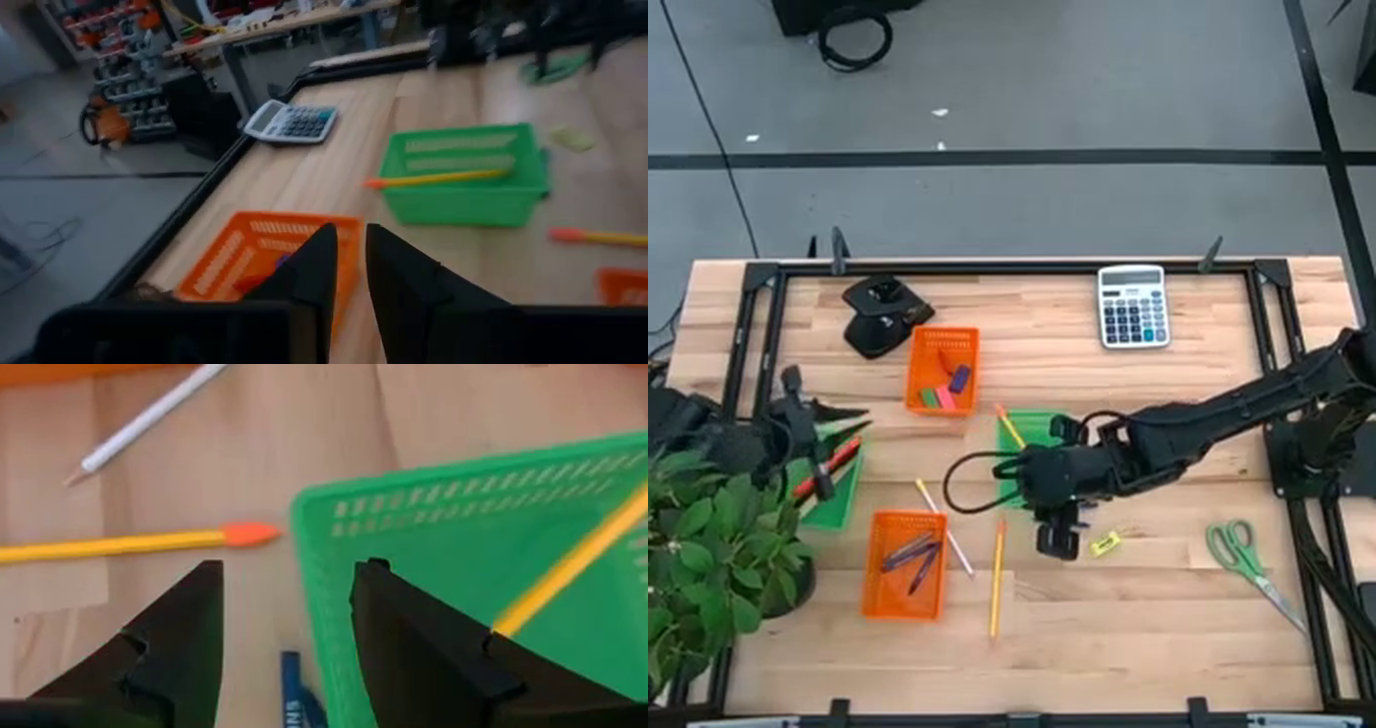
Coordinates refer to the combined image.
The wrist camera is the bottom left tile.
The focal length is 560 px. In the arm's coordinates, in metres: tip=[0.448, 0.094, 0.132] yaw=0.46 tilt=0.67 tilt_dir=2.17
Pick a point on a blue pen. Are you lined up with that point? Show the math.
Blue pen: pixel (296, 723)
Where the gripper would land if it went straight down: (303, 624)
Gap right in the image ≈ -0.003 m
Gap up in the image ≈ -0.041 m
Image right, in the arm's axes = (cos(yaw), sin(yaw)) = (cos(0.46), sin(0.46)) = (0.896, 0.444)
Image up, in the arm's axes = (-sin(yaw), cos(yaw)) = (-0.444, 0.896)
Move = gap right · image right + gap up · image up = -0.003 · (0.896, 0.444) + (-0.041) · (-0.444, 0.896) = (0.016, -0.038) m
Goal = tip + move = (0.448, 0.094) + (0.016, -0.038) = (0.464, 0.056) m
Distance to move = √(0.016² + (-0.038)²) = 0.041 m
Lined up (within 0.02 m)? 0.041 ≥ 0.02, so no
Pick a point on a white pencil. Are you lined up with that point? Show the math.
White pencil: pixel (213, 366)
Where the gripper would land if it went straight down: (303, 624)
Gap right in the image ≈ -0.040 m
Gap up in the image ≈ 0.119 m
Image right, in the arm's axes = (cos(yaw), sin(yaw)) = (cos(0.46), sin(0.46)) = (0.896, 0.444)
Image up, in the arm's axes = (-sin(yaw), cos(yaw)) = (-0.444, 0.896)
Move = gap right · image right + gap up · image up = -0.040 · (0.896, 0.444) + 0.119 · (-0.444, 0.896) = (-0.089, 0.089) m
Goal = tip + move = (0.448, 0.094) + (-0.089, 0.089) = (0.359, 0.183) m
Distance to move = √((-0.089)² + 0.089²) = 0.126 m
Lined up (within 0.02 m)? 0.126 ≥ 0.02, so no
